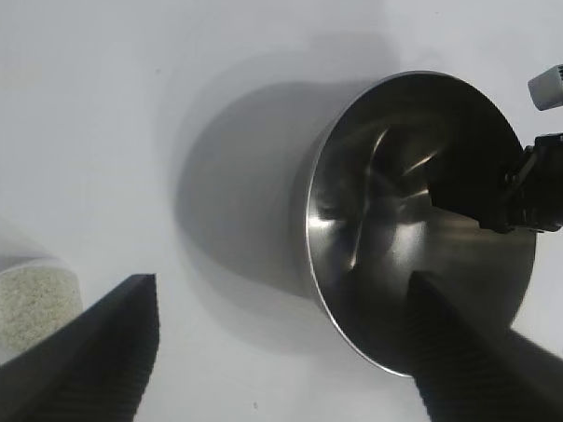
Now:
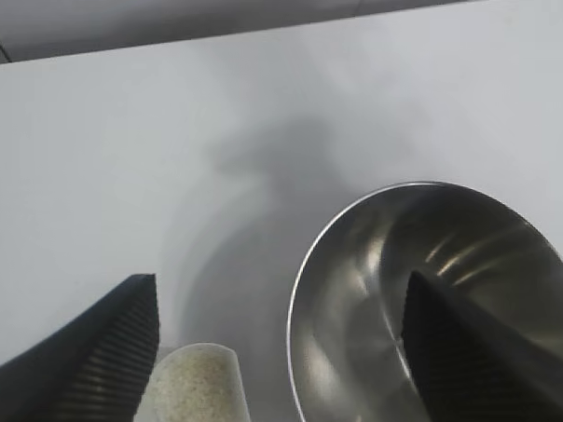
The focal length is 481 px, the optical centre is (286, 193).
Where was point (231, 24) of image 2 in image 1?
out of view
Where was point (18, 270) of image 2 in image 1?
out of view
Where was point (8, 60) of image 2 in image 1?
out of view
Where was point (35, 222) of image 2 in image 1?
out of view
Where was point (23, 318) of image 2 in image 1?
out of view
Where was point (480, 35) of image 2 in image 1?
out of view
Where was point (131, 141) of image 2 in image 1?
out of view
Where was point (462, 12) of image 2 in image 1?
out of view
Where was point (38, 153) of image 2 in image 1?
out of view
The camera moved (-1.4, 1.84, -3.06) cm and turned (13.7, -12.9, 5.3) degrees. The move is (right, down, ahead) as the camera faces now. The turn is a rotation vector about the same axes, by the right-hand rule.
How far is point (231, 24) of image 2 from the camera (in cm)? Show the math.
Same point in image 1: out of view, so can't triangulate
Estimated depth ≈ 53.8 cm
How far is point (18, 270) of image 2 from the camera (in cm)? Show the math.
Same point in image 1: out of view, so can't triangulate
Estimated depth ≈ 34.8 cm
